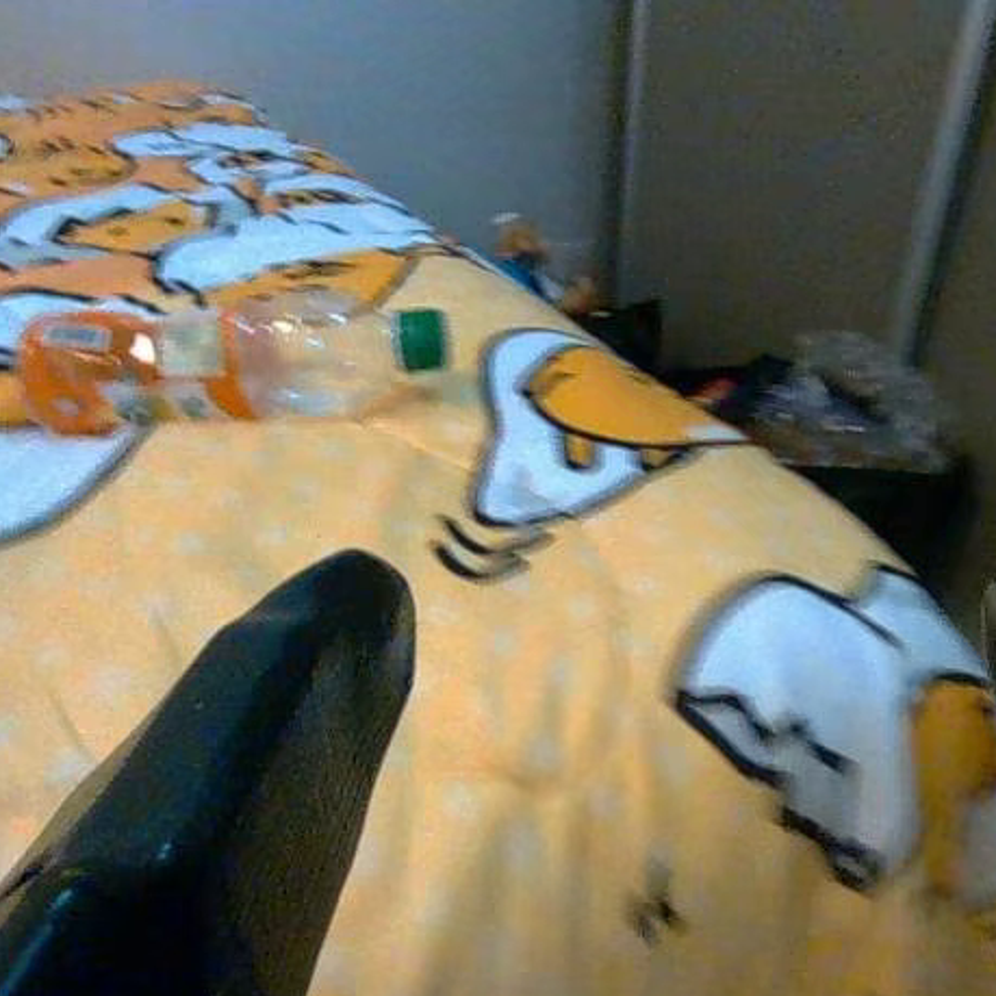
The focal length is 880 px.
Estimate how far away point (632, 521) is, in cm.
36.0
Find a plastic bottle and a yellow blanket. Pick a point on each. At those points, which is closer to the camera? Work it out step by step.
Plastic bottle: pixel (309, 352), depth ≈ 39.7 cm
Yellow blanket: pixel (656, 814), depth ≈ 28.3 cm
Comparison: 28.3 < 39.7
Answer: yellow blanket
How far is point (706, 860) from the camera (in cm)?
28.7
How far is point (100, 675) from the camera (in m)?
0.269
